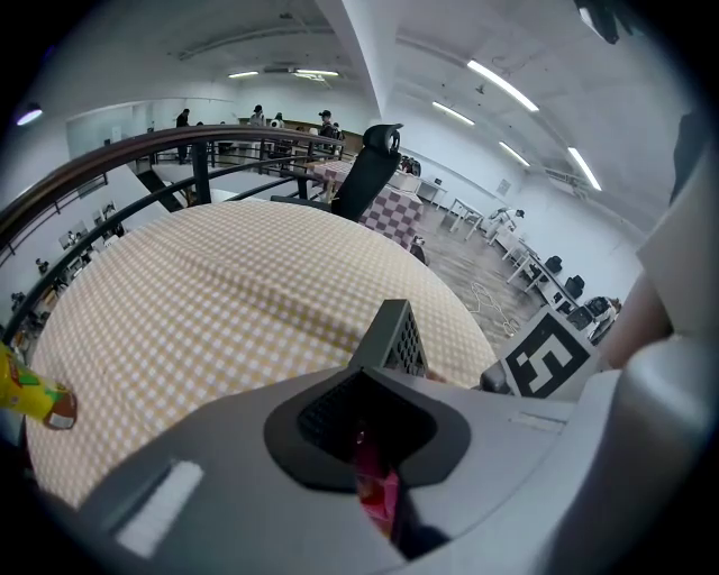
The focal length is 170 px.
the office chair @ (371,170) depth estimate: 79.9 cm
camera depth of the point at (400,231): 147.8 cm
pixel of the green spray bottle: not in this picture
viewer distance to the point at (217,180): 278.2 cm
